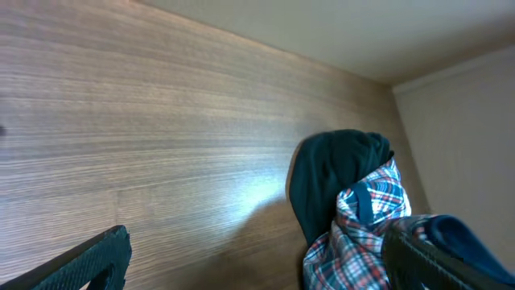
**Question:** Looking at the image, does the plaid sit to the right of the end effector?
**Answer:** yes

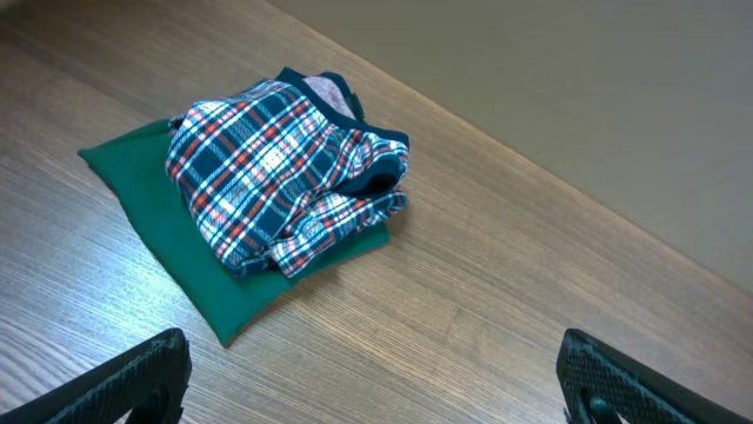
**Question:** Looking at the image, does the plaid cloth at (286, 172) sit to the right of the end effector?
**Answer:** no

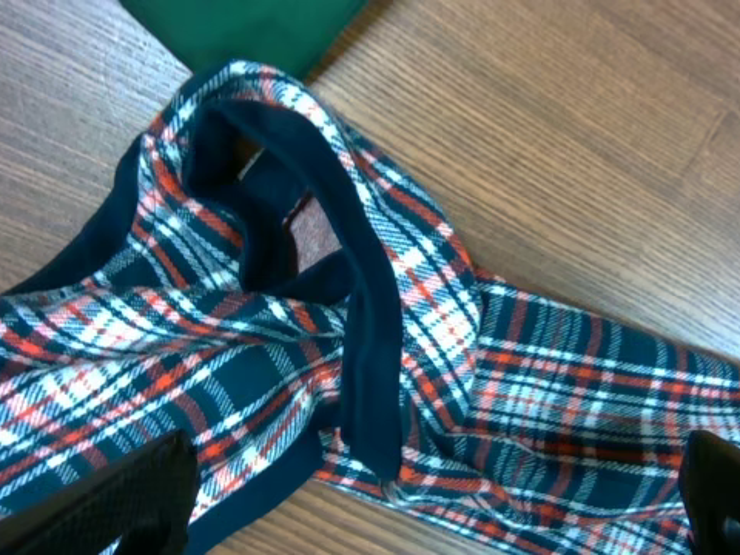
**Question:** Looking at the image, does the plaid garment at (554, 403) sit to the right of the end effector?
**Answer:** yes

